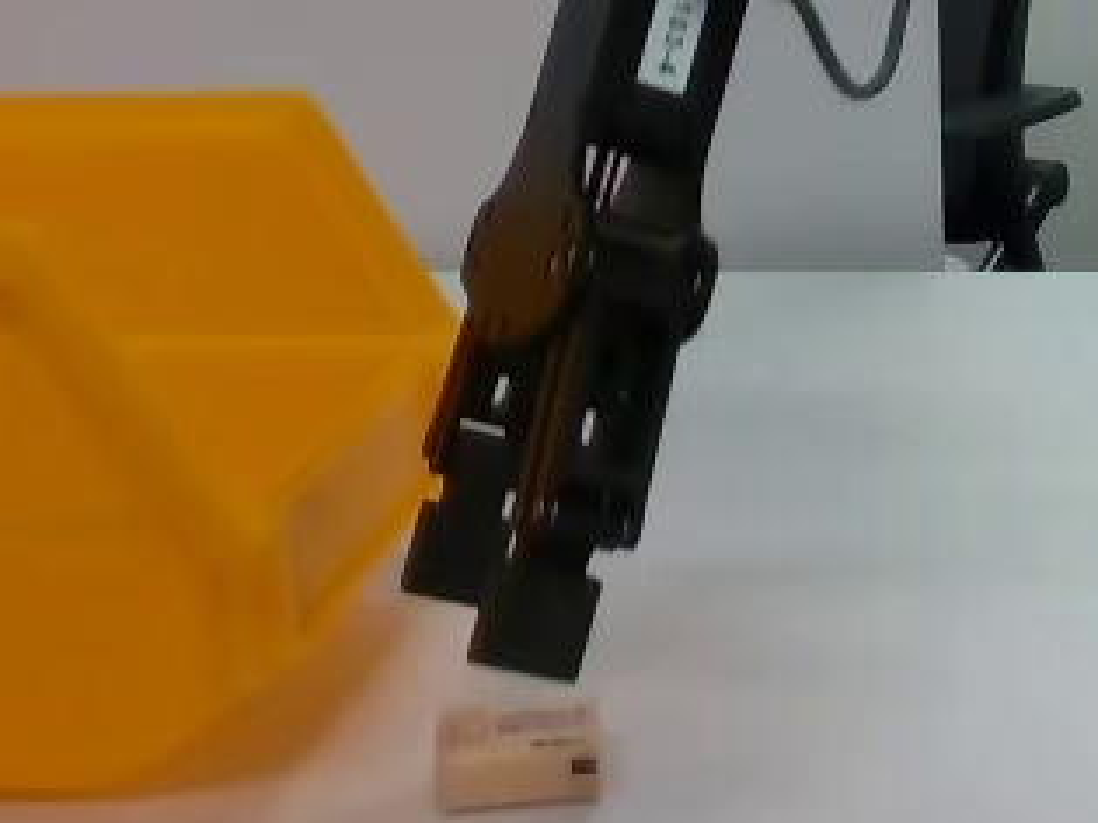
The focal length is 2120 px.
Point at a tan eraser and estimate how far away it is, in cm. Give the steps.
Location: (521, 748)
Edges: (438, 761), (602, 750)
Span in the image = √((602 - 438)² + (761 - 750)²) = 164 px
True span ≈ 3.1 cm
Distance = focal length × true span / span in the image = 2120 × 3.1 / 164 = 40.1 cm
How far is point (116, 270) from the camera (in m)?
0.523
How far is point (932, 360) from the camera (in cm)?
69.1
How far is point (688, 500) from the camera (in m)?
0.575
